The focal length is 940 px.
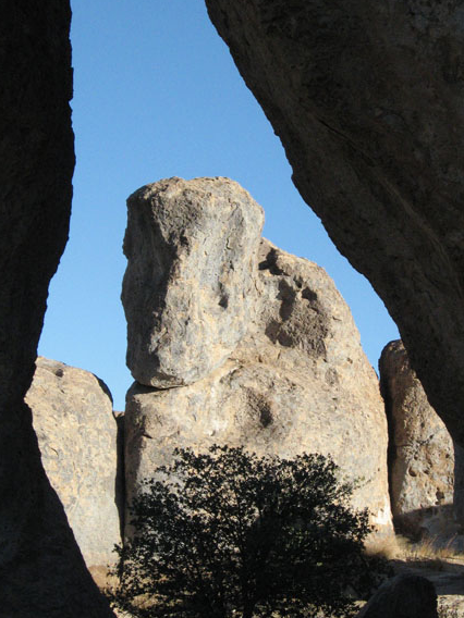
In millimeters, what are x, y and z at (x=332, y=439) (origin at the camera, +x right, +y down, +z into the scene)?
(1829, 2363, 16922)

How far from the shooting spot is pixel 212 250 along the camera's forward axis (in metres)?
16.8

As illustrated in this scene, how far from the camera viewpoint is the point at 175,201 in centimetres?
1638

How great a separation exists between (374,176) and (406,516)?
14.5 m

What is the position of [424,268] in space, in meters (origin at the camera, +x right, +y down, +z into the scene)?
(1.05, -0.22, 5.08)

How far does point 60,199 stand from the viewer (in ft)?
19.7

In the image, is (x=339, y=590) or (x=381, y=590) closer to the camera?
(x=381, y=590)

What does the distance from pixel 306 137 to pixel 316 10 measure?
1.05m

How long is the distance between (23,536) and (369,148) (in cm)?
306

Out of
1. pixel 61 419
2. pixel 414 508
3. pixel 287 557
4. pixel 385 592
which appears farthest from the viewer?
pixel 414 508

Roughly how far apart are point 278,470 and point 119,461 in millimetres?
6705

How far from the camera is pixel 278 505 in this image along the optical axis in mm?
9166

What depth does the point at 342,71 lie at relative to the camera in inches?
165

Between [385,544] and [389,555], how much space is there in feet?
2.21

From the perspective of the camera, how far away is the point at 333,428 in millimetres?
17034

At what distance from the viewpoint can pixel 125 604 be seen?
904 cm

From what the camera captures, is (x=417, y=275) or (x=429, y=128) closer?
(x=429, y=128)

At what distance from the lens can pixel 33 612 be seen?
520 centimetres

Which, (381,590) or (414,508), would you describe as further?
(414,508)

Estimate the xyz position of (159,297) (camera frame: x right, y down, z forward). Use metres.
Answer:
(-1.27, -0.20, 16.42)

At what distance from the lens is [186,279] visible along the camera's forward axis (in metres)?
16.4

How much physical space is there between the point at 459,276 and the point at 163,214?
12283 mm

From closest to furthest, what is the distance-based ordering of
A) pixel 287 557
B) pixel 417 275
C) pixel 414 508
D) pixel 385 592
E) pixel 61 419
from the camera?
pixel 417 275 < pixel 385 592 < pixel 287 557 < pixel 61 419 < pixel 414 508
